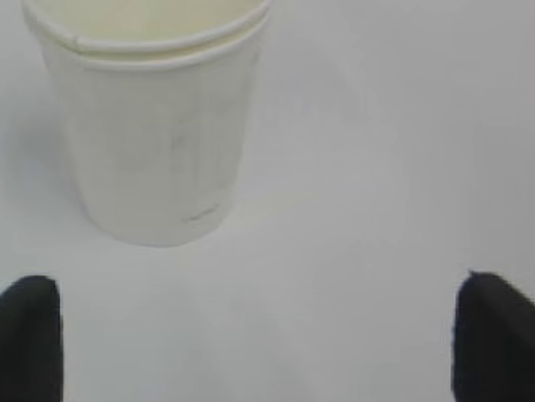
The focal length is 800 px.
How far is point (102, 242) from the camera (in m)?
0.261
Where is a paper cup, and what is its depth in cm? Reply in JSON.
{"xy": [145, 8], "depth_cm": 24.9}
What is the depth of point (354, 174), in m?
0.290
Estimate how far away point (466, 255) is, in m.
0.264
